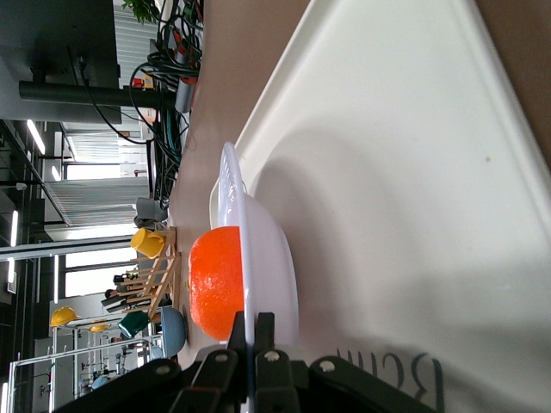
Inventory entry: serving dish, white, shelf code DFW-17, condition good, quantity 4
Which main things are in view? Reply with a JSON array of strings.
["orange fruit", "white dish", "white tray", "black gripper", "tangled cables", "yellow hard hat", "wooden rack", "metal railing"]
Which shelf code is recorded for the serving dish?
DFW-17
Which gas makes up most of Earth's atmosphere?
Nitrogen
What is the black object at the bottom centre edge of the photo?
A robot gripper
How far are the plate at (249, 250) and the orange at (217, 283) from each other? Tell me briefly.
roughly 44 mm
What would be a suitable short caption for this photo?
A sideways view of an orange fruit in a white dish, with a workshop in the background.
